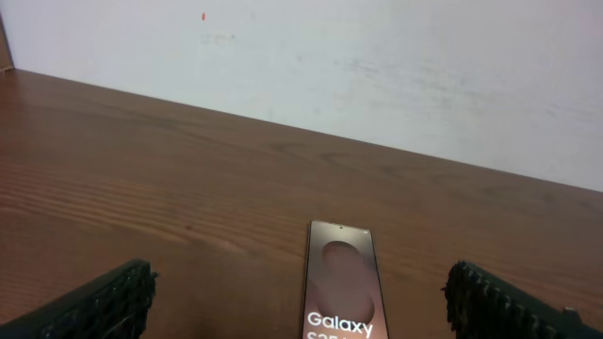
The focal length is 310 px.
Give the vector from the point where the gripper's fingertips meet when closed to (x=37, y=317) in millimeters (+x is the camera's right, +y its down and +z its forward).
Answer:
(-51, -5, -36)

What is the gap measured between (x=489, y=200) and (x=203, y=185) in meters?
0.47

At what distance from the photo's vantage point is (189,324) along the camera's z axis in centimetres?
24.1

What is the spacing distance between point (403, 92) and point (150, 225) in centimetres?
47.9

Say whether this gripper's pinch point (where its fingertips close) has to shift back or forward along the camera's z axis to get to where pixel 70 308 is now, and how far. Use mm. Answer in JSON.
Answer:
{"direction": "back", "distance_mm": 32}

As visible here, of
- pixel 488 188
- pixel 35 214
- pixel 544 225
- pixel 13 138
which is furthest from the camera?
pixel 488 188

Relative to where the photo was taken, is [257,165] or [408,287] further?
[257,165]

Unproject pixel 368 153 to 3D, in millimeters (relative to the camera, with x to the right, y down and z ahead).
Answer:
(123, -31, 580)

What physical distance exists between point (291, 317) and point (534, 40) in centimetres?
60.6

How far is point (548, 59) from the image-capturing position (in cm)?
54.4

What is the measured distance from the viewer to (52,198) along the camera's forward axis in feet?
1.05

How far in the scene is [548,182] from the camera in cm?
65.9

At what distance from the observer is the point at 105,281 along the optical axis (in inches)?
2.95

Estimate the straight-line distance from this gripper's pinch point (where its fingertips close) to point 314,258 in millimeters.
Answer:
229

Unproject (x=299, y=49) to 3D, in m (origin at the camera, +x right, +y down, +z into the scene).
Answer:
(-0.008, -0.214, 0.542)

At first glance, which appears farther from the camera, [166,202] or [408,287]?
[166,202]

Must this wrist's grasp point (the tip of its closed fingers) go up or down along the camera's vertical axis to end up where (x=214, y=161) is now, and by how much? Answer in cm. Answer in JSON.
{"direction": "up", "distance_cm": 4.6}

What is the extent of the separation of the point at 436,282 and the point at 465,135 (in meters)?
0.39

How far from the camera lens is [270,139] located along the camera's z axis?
0.54 metres

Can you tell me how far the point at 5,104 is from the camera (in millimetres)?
458

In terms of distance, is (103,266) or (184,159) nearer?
(103,266)

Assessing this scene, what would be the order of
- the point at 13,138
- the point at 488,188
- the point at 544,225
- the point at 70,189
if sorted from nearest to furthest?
the point at 70,189
the point at 13,138
the point at 544,225
the point at 488,188

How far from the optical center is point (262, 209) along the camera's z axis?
37.8 cm

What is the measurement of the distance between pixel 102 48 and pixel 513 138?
0.81 metres

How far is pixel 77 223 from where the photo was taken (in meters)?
0.30

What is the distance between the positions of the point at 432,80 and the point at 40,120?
642 millimetres

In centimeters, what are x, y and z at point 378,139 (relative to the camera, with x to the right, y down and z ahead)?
(15.2, -6.2, 62.4)
